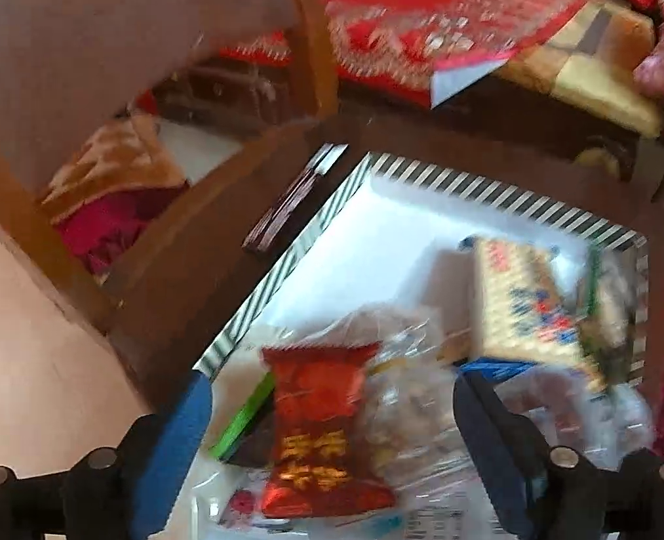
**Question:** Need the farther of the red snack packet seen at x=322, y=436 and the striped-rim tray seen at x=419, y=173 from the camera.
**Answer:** the striped-rim tray

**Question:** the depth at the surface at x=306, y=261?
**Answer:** 28.3 cm

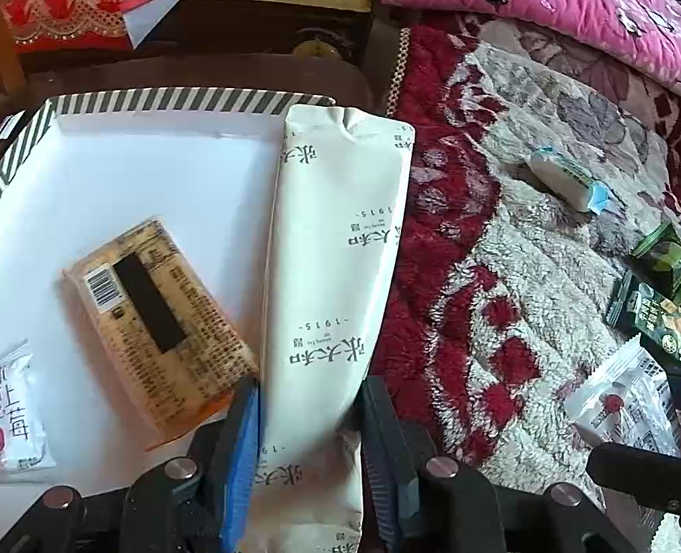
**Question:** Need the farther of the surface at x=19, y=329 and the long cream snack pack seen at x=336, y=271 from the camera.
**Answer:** the surface at x=19, y=329

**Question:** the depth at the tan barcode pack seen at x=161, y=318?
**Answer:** 17.7 cm

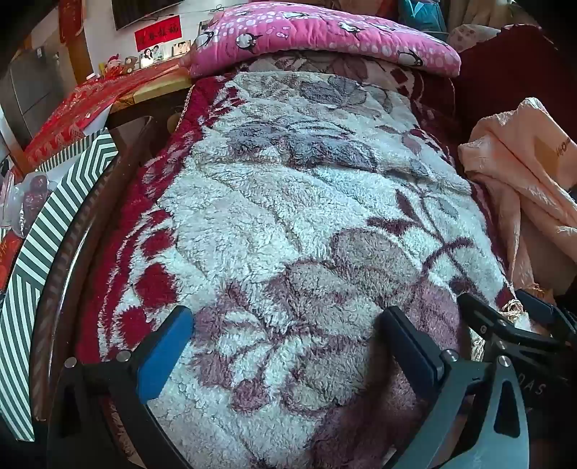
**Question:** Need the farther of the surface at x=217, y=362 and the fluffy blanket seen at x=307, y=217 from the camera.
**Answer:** the fluffy blanket seen at x=307, y=217

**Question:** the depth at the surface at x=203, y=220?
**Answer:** 14.1 cm

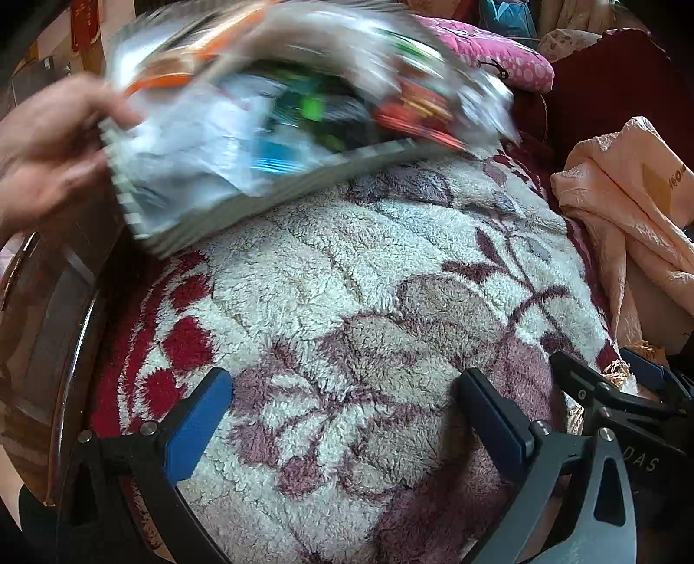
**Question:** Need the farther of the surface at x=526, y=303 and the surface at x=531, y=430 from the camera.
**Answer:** the surface at x=526, y=303

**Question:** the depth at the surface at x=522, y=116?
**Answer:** 29.7 cm

